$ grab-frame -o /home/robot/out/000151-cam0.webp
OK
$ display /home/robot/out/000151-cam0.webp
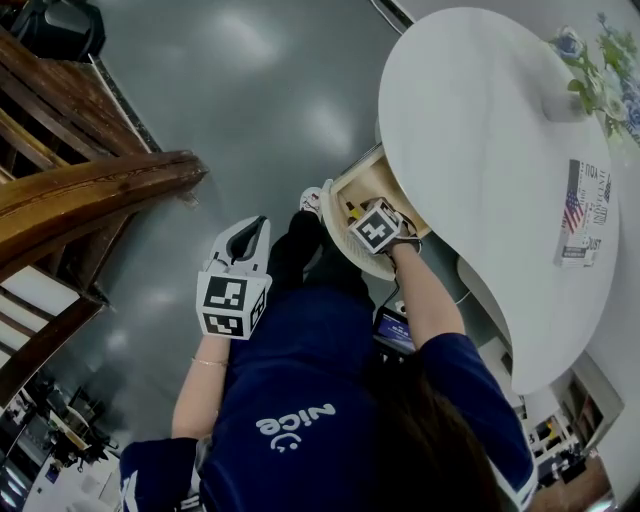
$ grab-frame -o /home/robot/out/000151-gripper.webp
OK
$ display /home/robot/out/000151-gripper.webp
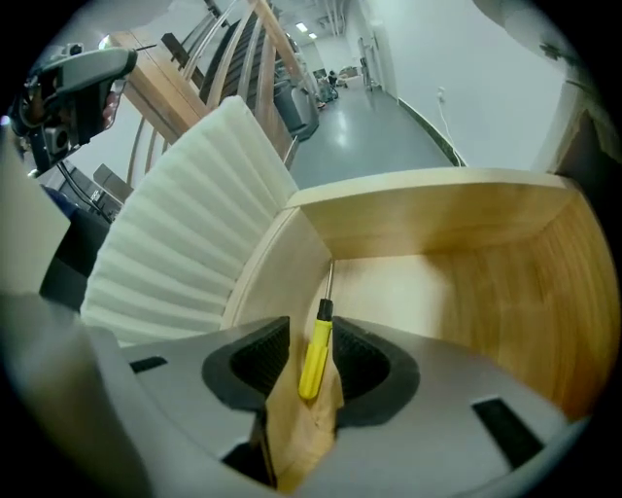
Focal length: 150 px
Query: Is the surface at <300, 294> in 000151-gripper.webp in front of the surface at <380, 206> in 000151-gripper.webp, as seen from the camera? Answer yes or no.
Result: No
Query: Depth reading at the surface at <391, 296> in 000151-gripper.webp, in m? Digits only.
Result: 0.136
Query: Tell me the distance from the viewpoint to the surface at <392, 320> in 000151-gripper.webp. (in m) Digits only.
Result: 0.126
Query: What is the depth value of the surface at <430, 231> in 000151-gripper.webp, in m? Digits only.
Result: 0.105
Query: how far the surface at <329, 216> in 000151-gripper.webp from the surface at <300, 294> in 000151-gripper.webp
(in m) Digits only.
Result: 0.075
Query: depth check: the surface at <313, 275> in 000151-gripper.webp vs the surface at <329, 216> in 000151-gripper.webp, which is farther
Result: surface at <313, 275> in 000151-gripper.webp
